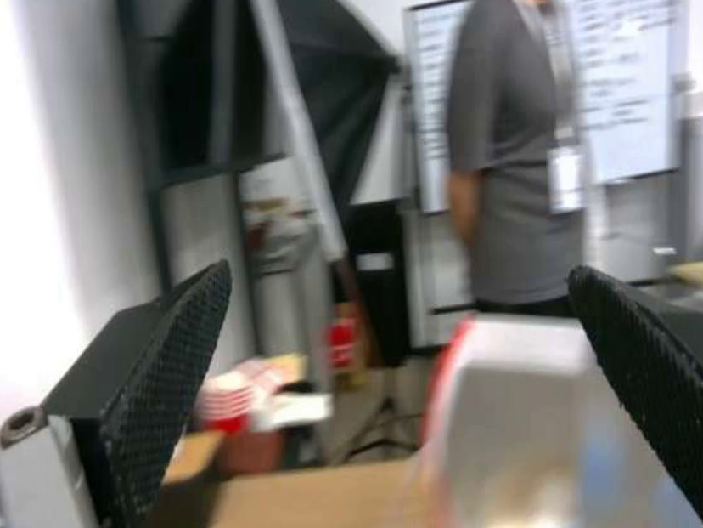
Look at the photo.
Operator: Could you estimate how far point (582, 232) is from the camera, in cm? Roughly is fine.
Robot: 104 cm
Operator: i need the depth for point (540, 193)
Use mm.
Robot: 993 mm
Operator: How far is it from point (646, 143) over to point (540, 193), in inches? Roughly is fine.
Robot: 76 in
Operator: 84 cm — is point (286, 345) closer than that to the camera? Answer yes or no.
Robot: No
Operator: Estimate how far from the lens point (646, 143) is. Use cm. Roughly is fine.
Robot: 237 cm
